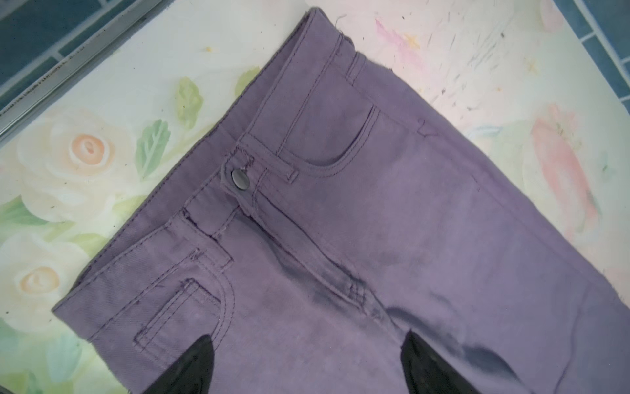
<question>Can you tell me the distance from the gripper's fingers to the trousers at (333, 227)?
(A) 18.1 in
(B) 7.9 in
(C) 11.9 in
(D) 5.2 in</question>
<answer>(D)</answer>
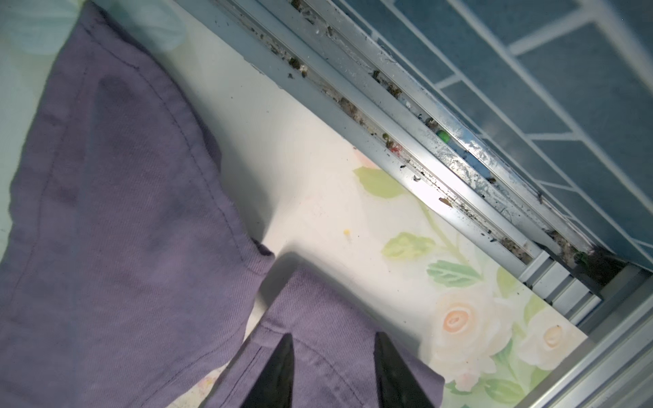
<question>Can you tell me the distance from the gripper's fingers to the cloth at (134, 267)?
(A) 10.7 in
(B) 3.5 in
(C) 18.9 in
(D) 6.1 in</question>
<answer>(D)</answer>
